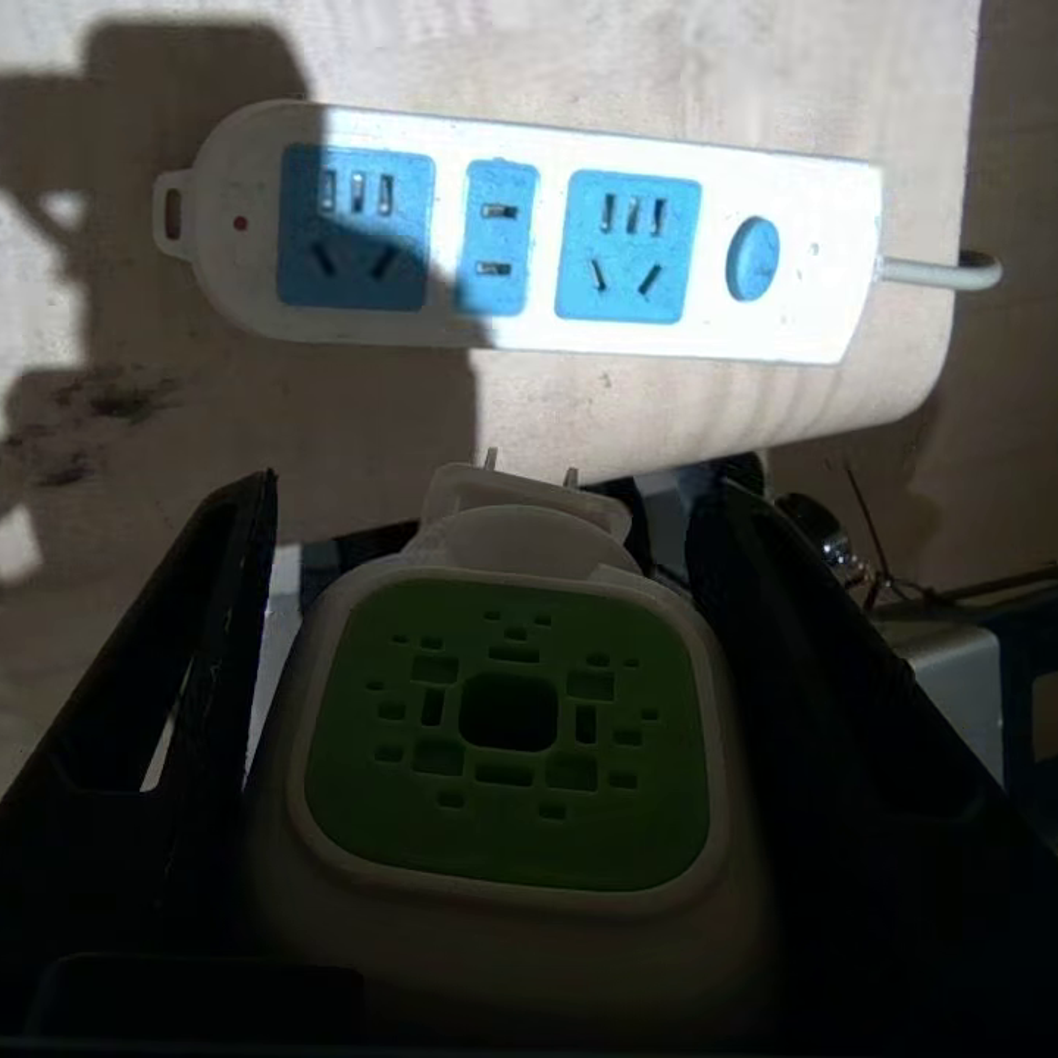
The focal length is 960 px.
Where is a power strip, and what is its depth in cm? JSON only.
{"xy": [781, 177], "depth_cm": 23.7}
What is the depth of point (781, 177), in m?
0.237
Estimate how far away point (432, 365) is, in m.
0.265
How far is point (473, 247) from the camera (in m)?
0.224
